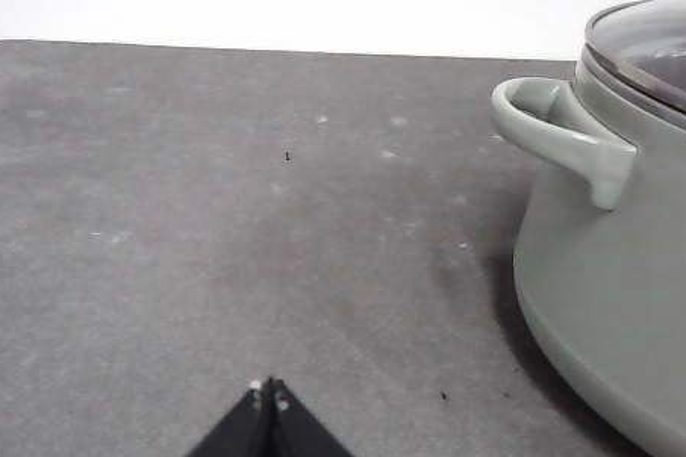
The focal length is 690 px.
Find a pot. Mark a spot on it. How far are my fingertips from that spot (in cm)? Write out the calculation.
Where the fingertips would meet: pixel (268, 405), depth: about 13.3 cm
Pot: pixel (645, 250), depth: about 23.6 cm
Forward = object depth - fingertip depth = 23.6 - 13.3 = 10.3 cm
Right of the fingertips: about 12.9 cm
Down from the fingertips: about -3.3 cm
Total distance = sqrt(forward^2 + right^2 + down^2) = sqrt(10.3^2 + 12.9^2 + (-3.3)^2) = 16.8 cm
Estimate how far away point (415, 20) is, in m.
0.728
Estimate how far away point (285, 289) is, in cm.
36.8
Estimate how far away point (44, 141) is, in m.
0.521
